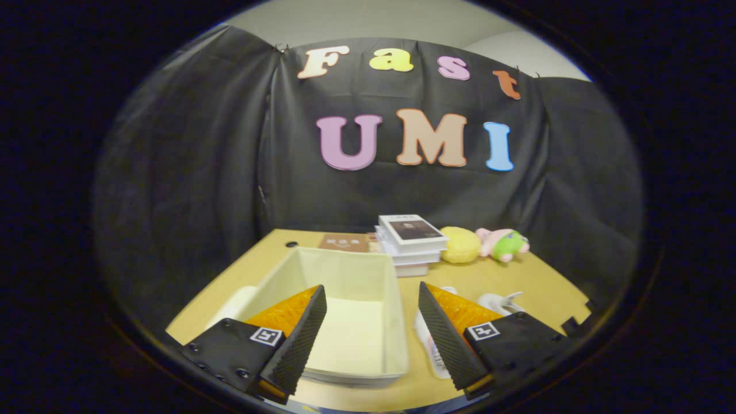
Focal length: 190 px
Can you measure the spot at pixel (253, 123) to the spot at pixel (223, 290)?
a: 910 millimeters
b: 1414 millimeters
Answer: a
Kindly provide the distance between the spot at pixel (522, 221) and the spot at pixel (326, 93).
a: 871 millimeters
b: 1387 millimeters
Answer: b
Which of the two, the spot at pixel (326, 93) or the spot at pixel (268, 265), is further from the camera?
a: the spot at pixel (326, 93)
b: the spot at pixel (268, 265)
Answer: a
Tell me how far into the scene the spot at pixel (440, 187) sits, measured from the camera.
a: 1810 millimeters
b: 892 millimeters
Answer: b
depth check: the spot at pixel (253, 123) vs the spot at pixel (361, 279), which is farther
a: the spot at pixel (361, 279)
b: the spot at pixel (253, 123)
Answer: b
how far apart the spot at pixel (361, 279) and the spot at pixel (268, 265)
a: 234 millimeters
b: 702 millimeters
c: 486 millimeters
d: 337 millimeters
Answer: d
